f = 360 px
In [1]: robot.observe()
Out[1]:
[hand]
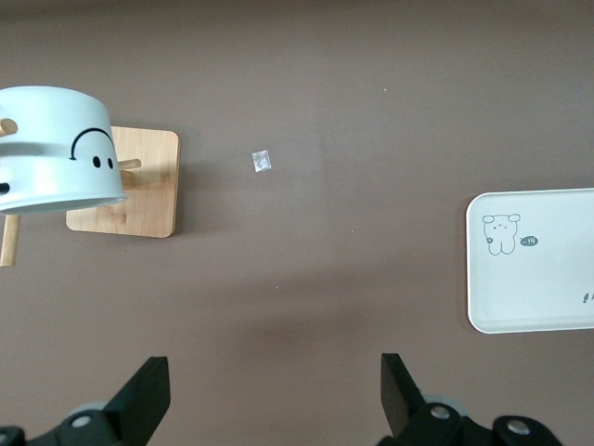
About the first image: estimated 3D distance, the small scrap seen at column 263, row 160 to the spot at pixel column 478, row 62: 14.1 inches
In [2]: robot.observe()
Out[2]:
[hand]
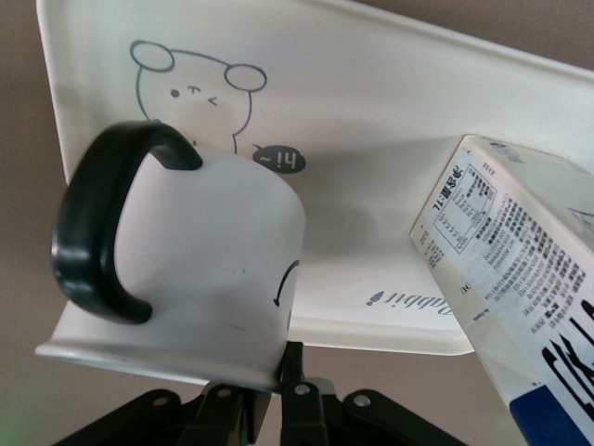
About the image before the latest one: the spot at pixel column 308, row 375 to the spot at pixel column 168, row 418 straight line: 9.2 inches
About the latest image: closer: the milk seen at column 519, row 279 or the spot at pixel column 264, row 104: the milk seen at column 519, row 279
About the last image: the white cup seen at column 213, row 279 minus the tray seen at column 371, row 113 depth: -2.1 inches
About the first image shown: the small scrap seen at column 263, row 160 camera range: 21.5 inches
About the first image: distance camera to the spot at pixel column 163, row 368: 5.8 inches
